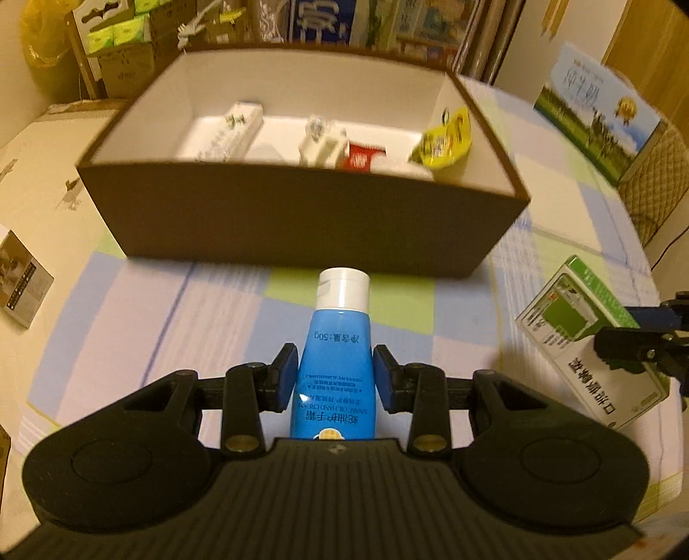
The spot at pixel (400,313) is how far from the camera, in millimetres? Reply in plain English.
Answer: The z-distance from the camera to the spot at pixel (400,313) is 271 mm.
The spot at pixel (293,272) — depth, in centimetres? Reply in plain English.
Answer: The z-distance from the camera to the spot at pixel (293,272) is 27.9 cm.
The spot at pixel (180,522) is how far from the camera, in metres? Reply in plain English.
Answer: In camera coordinates, the spot at pixel (180,522) has a depth of 0.036 m.
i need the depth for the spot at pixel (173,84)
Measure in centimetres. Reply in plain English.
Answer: The camera is separated from the spot at pixel (173,84) by 29.5 cm.
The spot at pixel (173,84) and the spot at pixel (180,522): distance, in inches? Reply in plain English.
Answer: Straight-line distance, the spot at pixel (173,84) to the spot at pixel (180,522): 16.0 in.
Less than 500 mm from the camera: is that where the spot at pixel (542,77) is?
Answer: No
